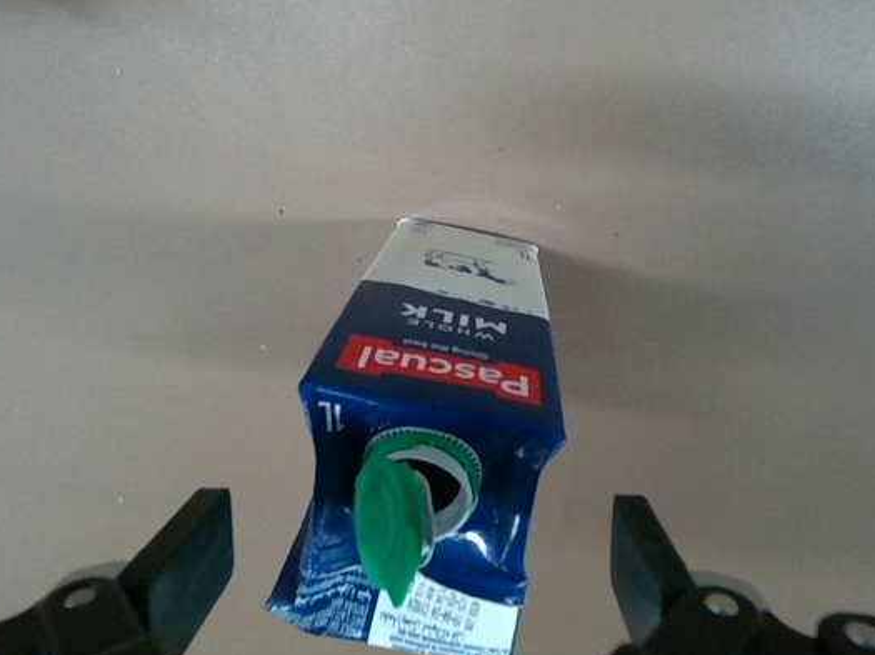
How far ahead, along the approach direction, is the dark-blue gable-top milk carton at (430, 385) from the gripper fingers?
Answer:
Roughly 0.8 centimeters.
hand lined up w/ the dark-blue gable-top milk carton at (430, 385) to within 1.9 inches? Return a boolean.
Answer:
True
